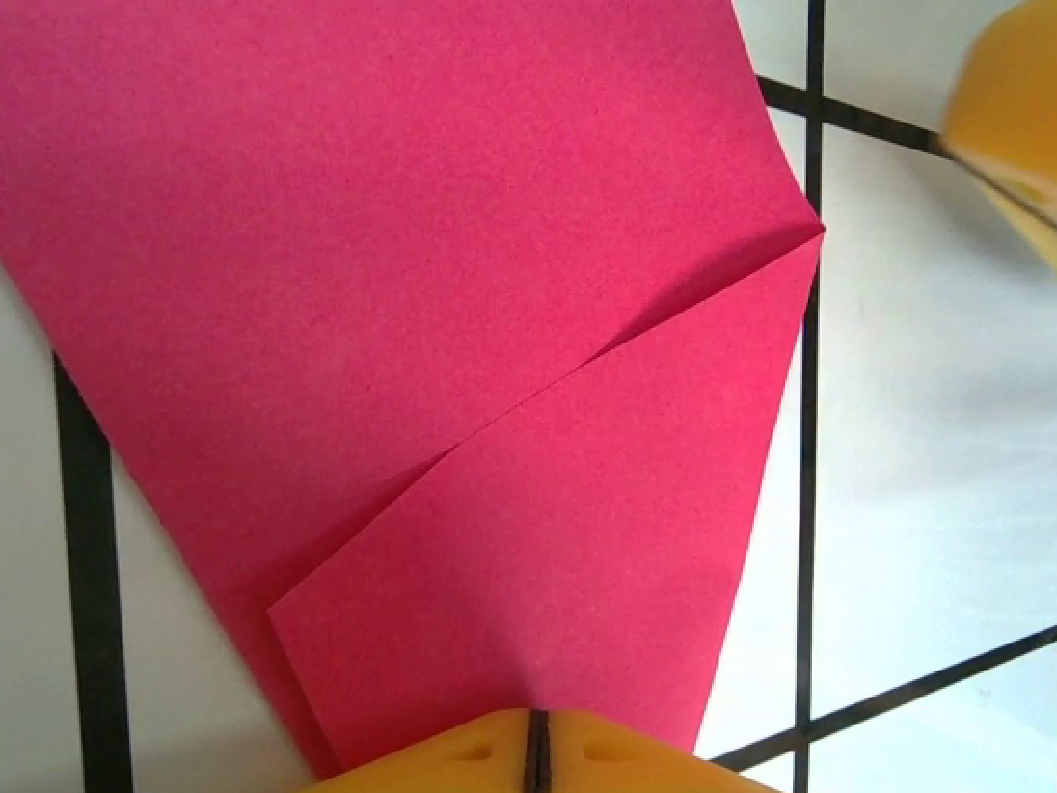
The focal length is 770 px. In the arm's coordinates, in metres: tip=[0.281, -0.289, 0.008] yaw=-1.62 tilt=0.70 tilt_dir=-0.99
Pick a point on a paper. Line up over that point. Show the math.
Paper: pixel (305, 236)
Where the gripper would land: (527, 738)
Offset right in the image ≈ -0.027 m
Offset up in the image ≈ 0.058 m
Image right, in the arm's axes = (cos(yaw), sin(yaw)) = (cos(-1.62), sin(-1.62)) = (-0.049, -0.999)
Image up, in the arm's axes = (-sin(yaw), cos(yaw)) = (0.999, -0.049)
Move = offset right × image right + offset up × image up = -0.027 × (-0.049, -0.999) + 0.058 × (0.999, -0.049) = (0.059, 0.024) m
Target = tip + move = (0.281, -0.289) + (0.059, 0.024) = (0.340, -0.265) m
Length of the move = √(0.059² + 0.024²) = 0.064 m
Lined up to begin with (within 0.02 m)? 0.064 ≥ 0.02, so no
